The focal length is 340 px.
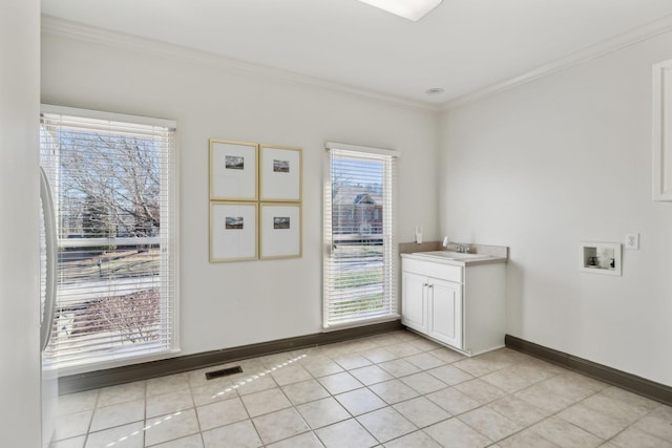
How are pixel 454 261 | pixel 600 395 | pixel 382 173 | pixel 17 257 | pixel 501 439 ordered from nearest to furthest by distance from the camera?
pixel 17 257
pixel 501 439
pixel 600 395
pixel 454 261
pixel 382 173

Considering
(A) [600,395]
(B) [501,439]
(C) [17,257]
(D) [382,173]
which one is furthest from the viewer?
(D) [382,173]

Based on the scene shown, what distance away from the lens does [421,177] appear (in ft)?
14.0

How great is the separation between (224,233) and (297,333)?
4.16ft

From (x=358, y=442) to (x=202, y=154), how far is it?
2544 millimetres

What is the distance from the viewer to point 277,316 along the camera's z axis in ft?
11.0

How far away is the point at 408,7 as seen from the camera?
86.9 inches

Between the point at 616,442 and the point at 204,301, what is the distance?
309 cm

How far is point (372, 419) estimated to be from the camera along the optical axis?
7.47ft

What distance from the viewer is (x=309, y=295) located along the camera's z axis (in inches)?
139

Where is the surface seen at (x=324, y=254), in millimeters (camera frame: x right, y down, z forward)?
(-117, 324, 3592)

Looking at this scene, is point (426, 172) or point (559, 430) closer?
point (559, 430)

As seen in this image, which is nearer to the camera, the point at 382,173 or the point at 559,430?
the point at 559,430

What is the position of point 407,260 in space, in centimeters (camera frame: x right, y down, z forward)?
(85, 43, 397)

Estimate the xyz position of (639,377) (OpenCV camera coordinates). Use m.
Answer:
(2.33, 1.17, 2.58)

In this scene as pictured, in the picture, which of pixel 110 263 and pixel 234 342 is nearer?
pixel 110 263

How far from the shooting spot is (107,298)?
2660mm

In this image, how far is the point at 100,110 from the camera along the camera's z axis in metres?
2.62

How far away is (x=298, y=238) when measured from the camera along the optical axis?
3.45 metres

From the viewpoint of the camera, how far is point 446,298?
3.44 m

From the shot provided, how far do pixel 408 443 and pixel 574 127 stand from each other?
292cm

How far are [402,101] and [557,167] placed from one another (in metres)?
1.81

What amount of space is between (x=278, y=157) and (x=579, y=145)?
8.96 ft
